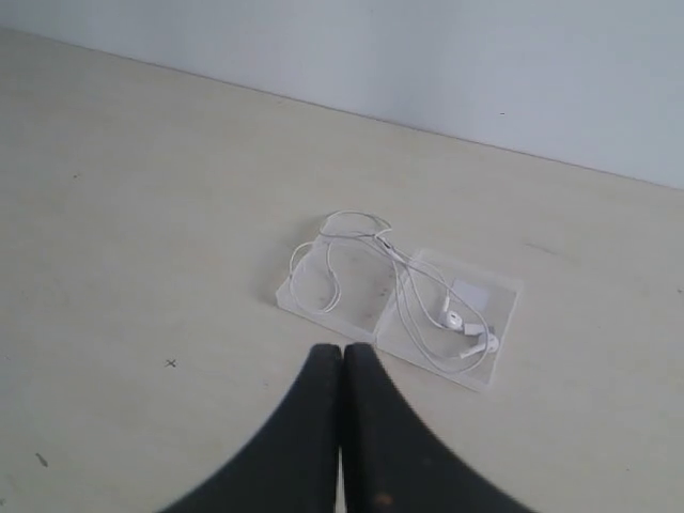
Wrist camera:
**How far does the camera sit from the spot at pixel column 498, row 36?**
52.1 centimetres

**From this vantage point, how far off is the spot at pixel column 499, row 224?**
52.9 centimetres

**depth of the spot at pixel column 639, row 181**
57.0 centimetres

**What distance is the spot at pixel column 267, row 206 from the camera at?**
55.6 centimetres

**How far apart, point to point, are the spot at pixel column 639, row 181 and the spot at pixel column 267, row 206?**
39.9 centimetres

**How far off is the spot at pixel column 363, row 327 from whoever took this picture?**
44.9 centimetres

